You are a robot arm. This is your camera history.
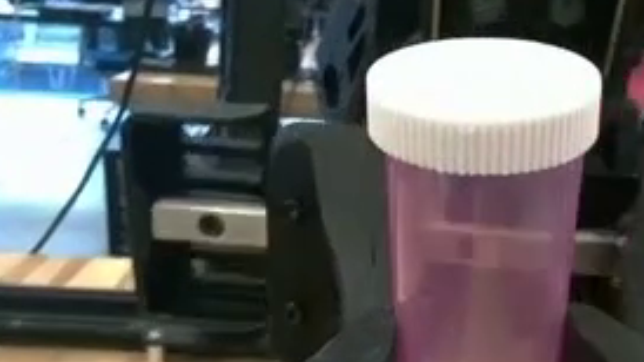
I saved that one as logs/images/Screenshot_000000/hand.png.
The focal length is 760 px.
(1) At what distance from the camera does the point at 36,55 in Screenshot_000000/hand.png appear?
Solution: 422.8 cm
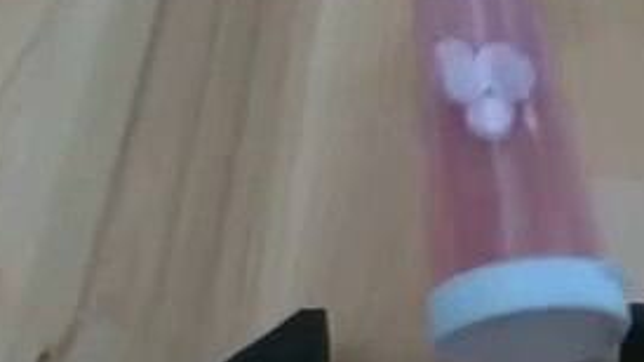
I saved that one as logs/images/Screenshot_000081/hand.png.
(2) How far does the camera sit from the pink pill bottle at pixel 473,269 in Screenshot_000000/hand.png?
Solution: 8.7 cm
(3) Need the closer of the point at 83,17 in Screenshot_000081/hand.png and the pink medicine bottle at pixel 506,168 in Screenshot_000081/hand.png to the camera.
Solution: The pink medicine bottle at pixel 506,168 in Screenshot_000081/hand.png
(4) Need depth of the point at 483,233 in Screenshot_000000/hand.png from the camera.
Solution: 8.4 cm
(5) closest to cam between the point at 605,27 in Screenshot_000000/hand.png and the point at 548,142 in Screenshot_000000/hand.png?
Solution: The point at 548,142 in Screenshot_000000/hand.png
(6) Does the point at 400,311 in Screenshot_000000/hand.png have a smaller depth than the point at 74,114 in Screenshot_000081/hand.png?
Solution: Yes
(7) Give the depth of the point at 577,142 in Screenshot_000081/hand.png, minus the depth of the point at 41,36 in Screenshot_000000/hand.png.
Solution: -407.6 cm
